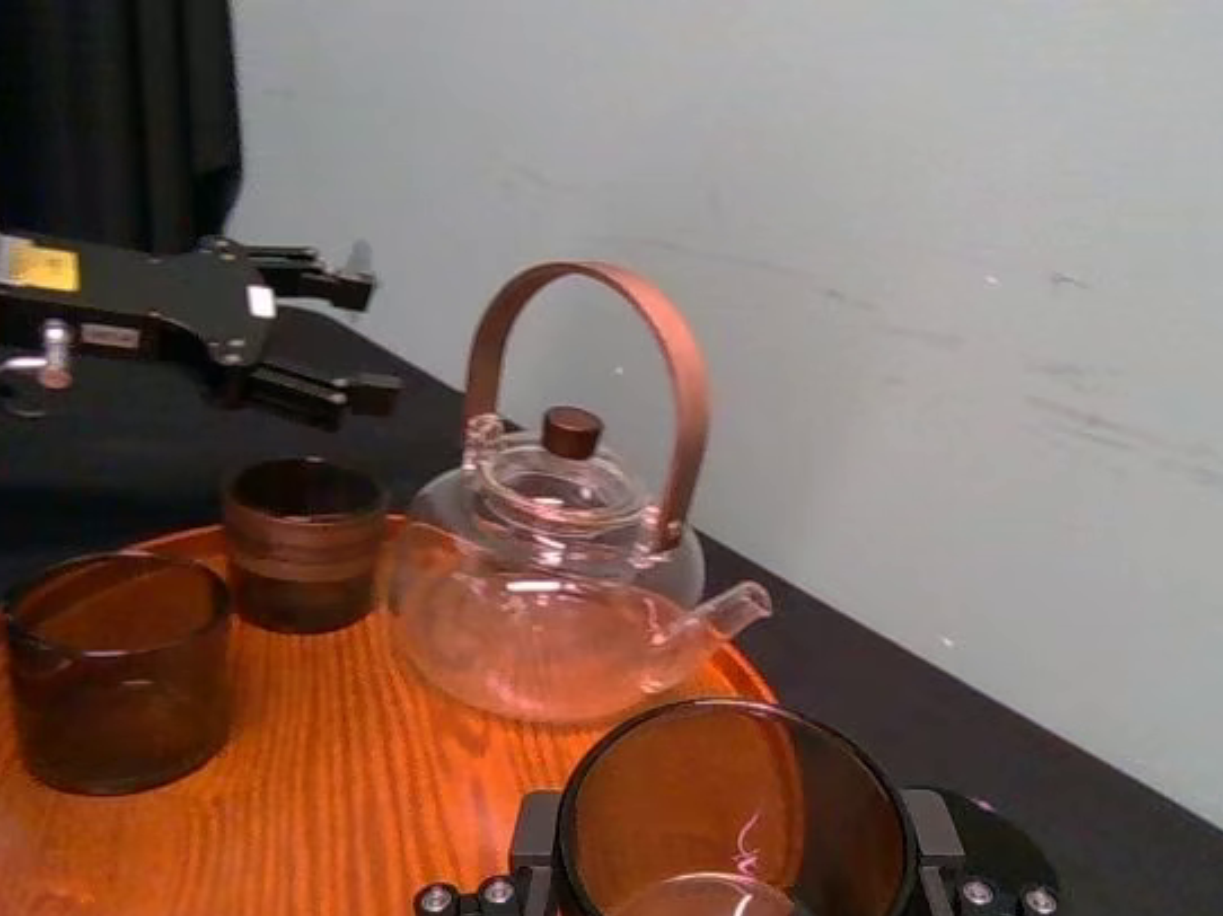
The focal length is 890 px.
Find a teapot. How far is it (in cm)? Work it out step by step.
Location: (547, 585)
Opposite edges: (494, 301), (609, 714)
Apparent span = √((609 - 494)² + (714 - 301)²) = 429 px
Real span ≈ 18.7 cm
Depth = focal length × real span / apparent span = 890 × 18.7 / 429 = 38.8 cm
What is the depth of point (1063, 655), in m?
0.48
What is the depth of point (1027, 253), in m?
0.46
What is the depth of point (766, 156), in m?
0.54
